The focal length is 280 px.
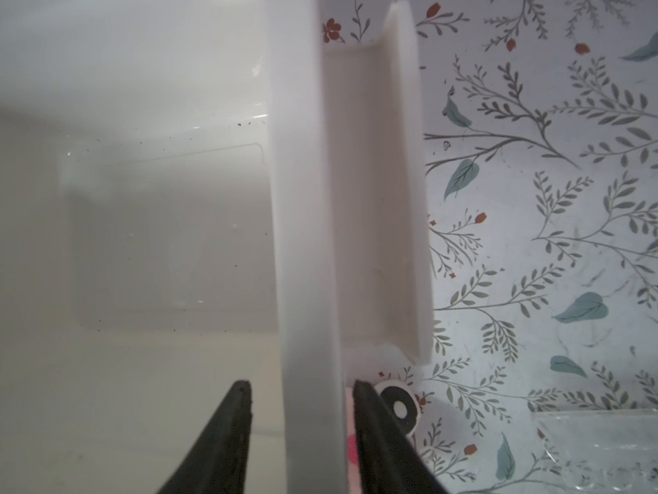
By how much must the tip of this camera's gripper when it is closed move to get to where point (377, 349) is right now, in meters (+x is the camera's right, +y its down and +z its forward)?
(0.049, 0.029, 0.136)

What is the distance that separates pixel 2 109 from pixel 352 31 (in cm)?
27.3

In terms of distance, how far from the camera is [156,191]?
0.246m

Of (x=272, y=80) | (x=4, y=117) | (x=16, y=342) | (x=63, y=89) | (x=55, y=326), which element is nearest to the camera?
(x=272, y=80)

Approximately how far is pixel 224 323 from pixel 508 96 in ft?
0.929

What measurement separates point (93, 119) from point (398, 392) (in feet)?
1.020

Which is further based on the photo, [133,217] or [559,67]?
[133,217]

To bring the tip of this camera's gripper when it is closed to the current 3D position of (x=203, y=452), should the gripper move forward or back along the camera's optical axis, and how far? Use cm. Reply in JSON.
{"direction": "back", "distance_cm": 3.2}

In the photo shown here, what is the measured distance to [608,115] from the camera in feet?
0.677

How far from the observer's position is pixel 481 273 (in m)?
0.219

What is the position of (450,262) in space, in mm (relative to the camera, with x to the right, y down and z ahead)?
(92, 11, 222)

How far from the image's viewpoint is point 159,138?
235 millimetres

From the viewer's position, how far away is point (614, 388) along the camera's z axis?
211mm

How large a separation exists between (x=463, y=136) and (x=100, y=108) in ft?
0.897

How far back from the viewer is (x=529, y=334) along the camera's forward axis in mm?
217

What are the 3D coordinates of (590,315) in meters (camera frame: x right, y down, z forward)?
(0.180, 0.045, 0.212)

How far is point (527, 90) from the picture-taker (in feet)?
0.694

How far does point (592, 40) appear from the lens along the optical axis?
206mm

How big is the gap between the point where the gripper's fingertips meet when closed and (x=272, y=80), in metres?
0.091

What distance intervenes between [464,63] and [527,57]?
4.1cm

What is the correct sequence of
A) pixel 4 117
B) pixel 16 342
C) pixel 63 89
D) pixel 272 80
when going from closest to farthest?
pixel 272 80 < pixel 63 89 < pixel 4 117 < pixel 16 342

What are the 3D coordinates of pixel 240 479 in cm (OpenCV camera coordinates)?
(-2.7, 6.5, 8.1)

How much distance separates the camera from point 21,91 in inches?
6.27

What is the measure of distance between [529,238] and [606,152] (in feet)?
0.235

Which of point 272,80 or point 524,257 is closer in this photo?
point 272,80

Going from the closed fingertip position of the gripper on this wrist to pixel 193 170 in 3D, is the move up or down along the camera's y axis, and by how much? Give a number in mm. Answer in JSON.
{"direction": "up", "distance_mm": 113}

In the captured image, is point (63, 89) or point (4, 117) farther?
point (4, 117)
